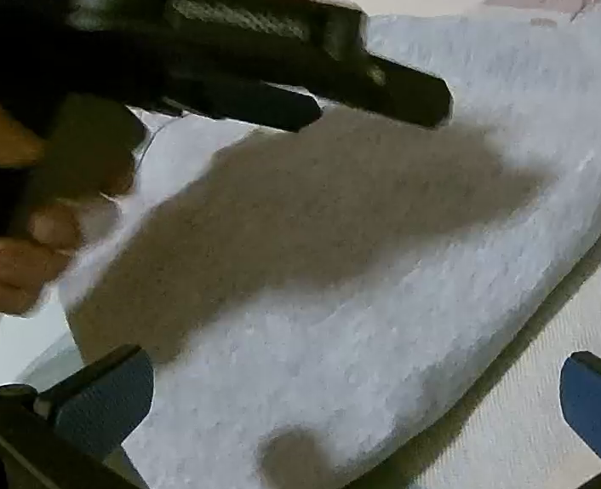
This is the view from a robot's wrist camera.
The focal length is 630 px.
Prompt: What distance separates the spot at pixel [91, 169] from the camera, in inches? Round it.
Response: The depth is 8 in.

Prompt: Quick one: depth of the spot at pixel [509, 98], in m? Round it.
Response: It's roughly 0.23 m from the lens.

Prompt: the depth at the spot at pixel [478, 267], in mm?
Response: Maybe 188 mm.

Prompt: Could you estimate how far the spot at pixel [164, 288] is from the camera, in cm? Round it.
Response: About 25 cm from the camera.

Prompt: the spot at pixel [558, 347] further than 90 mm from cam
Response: Yes

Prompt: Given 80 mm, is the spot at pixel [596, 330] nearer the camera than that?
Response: No

